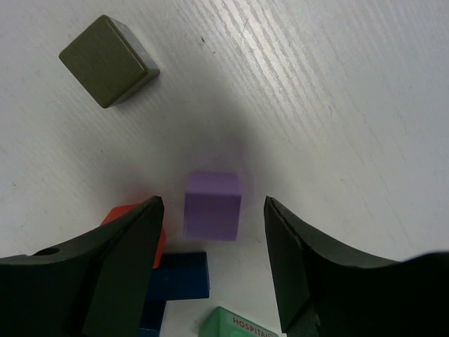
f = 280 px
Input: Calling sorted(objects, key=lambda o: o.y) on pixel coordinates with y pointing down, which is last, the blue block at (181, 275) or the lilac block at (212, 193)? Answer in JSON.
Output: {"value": "the blue block"}
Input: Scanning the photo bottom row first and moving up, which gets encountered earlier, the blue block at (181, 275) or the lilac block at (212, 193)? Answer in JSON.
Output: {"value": "the blue block"}
